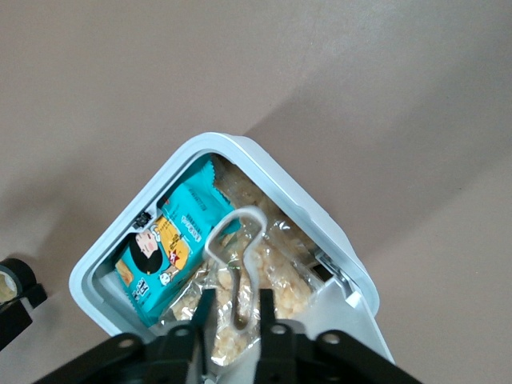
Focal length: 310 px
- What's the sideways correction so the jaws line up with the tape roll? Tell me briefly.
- 246 mm to the left.
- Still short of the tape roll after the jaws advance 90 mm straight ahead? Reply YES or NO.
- YES
